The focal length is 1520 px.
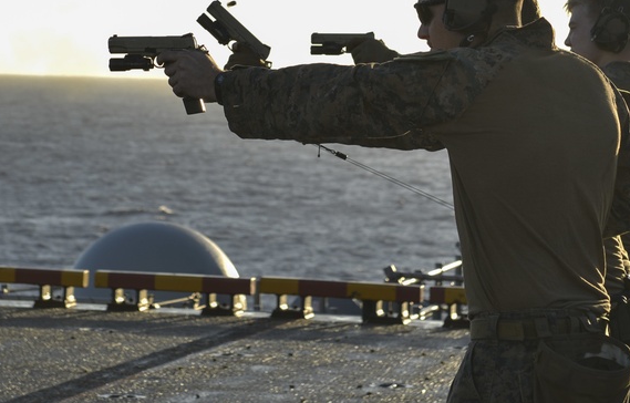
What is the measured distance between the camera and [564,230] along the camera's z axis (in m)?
4.52

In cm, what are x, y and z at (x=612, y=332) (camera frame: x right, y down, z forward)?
(99, 44, 505)

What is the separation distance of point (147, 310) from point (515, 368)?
36.1 feet

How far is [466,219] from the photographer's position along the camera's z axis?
14.9 ft

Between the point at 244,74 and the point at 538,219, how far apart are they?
3.21 ft

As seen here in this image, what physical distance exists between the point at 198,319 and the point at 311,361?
2.44 m

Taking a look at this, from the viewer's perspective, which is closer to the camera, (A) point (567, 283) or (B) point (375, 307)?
(A) point (567, 283)

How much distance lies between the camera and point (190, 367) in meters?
12.1

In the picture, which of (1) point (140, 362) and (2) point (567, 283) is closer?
(2) point (567, 283)

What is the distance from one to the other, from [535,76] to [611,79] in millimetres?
2227

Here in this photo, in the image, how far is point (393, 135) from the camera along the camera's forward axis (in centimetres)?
464

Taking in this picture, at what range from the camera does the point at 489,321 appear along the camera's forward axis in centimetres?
454

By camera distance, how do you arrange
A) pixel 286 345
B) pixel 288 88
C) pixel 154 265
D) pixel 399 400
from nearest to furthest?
pixel 288 88, pixel 399 400, pixel 286 345, pixel 154 265

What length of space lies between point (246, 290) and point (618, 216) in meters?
9.82

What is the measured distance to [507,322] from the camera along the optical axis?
14.8 feet

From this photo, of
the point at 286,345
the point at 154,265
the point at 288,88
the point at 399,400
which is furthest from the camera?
the point at 154,265

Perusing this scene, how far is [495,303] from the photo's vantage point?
4.55 m

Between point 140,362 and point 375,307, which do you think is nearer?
point 140,362

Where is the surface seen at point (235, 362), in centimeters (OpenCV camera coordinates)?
(-65, 131, 1236)

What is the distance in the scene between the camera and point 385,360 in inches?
498

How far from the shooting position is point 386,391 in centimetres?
1132

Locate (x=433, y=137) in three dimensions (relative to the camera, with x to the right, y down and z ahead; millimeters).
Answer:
(381, -205, 4876)

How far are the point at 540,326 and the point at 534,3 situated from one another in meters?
2.09
